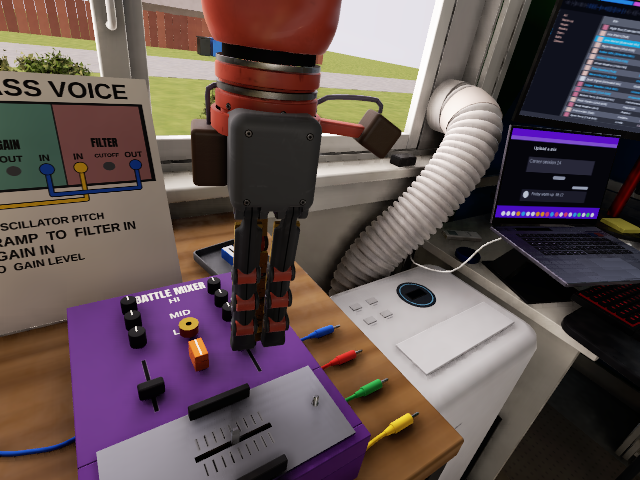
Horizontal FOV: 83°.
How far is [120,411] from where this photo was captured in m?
0.286

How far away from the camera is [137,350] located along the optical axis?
339 millimetres

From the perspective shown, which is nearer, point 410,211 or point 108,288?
point 108,288

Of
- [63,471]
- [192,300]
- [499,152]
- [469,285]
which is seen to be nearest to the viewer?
[63,471]

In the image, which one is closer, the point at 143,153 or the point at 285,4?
the point at 285,4

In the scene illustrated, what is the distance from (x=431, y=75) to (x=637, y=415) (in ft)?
5.583

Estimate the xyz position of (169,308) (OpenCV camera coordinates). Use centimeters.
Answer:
(-16.4, 7.5, 39.4)

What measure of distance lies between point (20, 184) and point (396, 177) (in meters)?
0.796

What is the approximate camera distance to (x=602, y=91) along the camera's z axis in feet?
3.116

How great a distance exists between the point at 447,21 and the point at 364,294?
29.24 inches

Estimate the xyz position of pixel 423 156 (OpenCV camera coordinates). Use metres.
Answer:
(0.322, -0.260, 1.123)

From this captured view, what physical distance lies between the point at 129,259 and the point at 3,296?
0.134 metres

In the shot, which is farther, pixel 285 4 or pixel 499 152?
pixel 499 152

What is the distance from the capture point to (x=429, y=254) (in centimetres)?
119.1

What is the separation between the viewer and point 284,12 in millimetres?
183

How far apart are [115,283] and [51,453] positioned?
0.678 feet

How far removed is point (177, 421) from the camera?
282mm

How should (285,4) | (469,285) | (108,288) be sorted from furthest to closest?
(469,285) → (108,288) → (285,4)

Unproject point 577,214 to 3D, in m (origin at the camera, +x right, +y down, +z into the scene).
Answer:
(0.696, -0.069, 0.975)

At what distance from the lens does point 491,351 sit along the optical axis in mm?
765

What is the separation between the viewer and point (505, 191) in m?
0.893

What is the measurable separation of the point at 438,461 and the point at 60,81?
0.613 metres

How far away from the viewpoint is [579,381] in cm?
168.4
